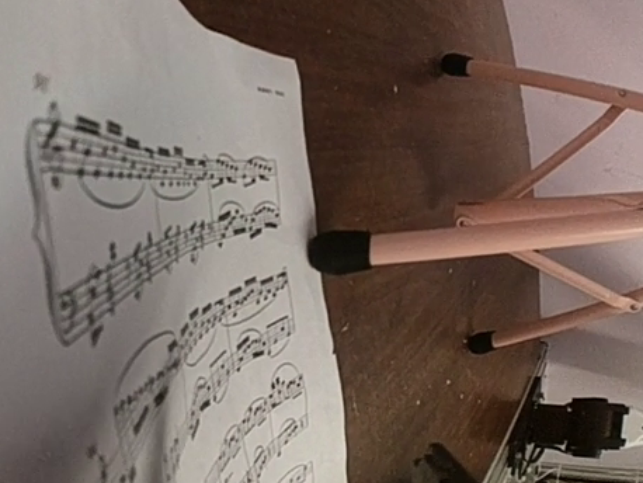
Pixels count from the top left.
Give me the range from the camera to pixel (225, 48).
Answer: Approximately 17.2 cm
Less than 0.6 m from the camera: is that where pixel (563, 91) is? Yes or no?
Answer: Yes
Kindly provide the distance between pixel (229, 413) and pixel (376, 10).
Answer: Approximately 25.6 cm
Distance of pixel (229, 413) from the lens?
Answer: Approximately 16.8 cm
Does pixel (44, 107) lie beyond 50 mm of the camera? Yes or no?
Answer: Yes
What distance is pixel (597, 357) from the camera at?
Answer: Approximately 76.7 cm
